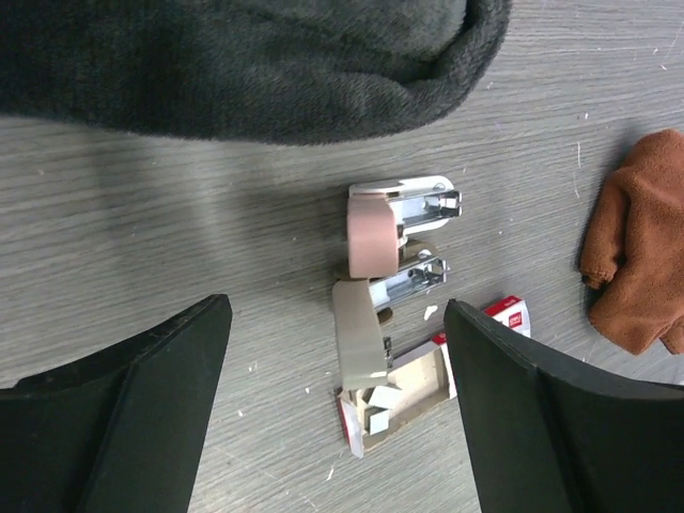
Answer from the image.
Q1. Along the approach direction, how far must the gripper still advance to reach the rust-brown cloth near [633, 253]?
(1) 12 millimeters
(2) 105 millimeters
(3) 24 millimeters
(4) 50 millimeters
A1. 2

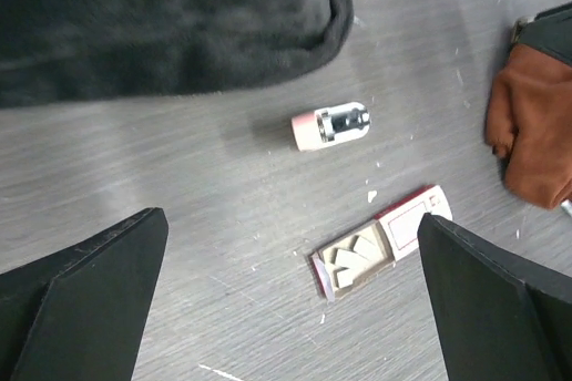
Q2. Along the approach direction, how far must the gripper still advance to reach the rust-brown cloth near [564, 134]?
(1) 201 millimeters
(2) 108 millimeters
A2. 1

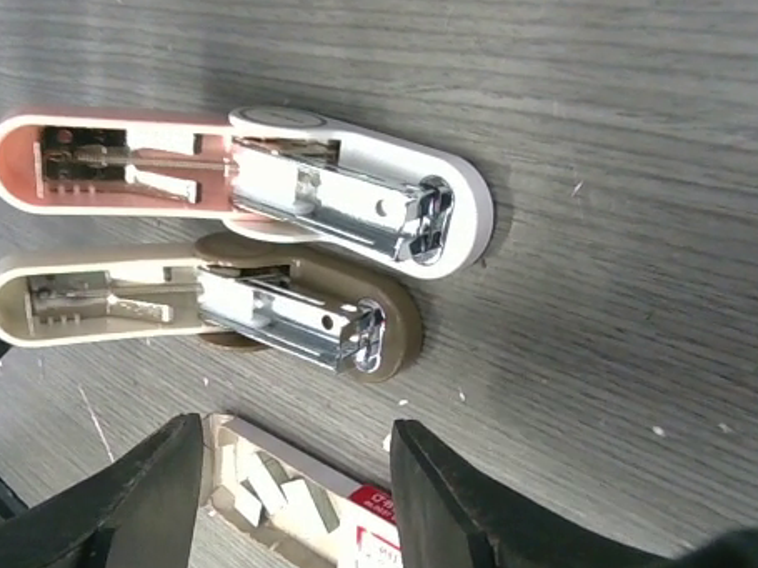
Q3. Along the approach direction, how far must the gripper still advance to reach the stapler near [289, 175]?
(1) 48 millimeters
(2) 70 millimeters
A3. 1

